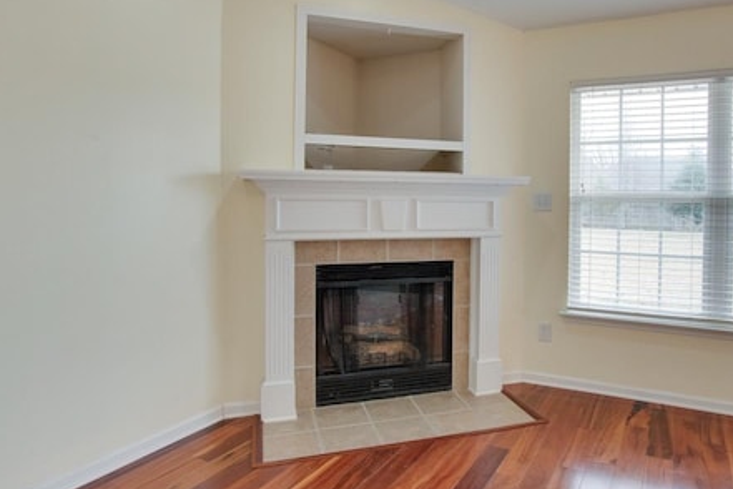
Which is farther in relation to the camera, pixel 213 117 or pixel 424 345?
pixel 424 345

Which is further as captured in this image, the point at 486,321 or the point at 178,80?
the point at 486,321

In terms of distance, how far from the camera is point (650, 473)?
2203mm

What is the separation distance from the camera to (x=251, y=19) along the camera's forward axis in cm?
269

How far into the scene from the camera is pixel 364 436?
263 centimetres

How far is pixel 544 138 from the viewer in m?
3.15

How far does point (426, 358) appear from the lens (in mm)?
3207

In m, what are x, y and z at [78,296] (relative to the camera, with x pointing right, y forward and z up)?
(-1.20, 2.25, -0.21)

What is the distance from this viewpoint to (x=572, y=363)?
10.5ft

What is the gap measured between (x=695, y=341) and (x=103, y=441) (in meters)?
3.16

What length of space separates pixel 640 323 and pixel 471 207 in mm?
1273

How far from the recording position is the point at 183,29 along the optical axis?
8.26 feet

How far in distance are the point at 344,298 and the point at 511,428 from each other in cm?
119

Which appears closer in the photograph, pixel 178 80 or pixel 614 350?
pixel 178 80

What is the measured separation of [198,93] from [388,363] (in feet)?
6.25

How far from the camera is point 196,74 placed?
2595mm

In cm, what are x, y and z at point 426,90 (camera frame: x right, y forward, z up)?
(43, 336, 108)

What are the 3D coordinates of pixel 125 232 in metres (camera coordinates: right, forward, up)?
(-1.08, 2.38, 0.07)

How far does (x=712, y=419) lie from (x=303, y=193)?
264 centimetres

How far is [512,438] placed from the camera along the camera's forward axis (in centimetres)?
258

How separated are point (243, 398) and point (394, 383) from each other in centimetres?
88
